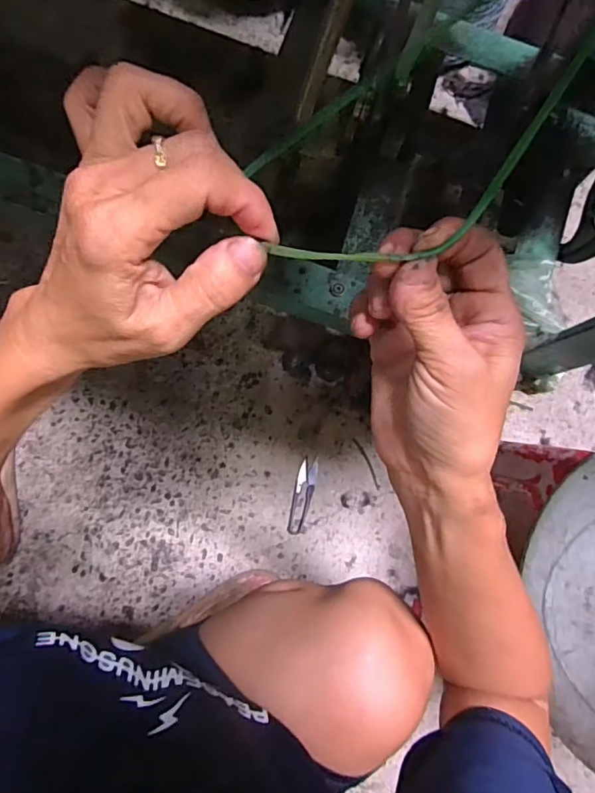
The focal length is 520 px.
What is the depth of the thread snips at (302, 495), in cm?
69.8
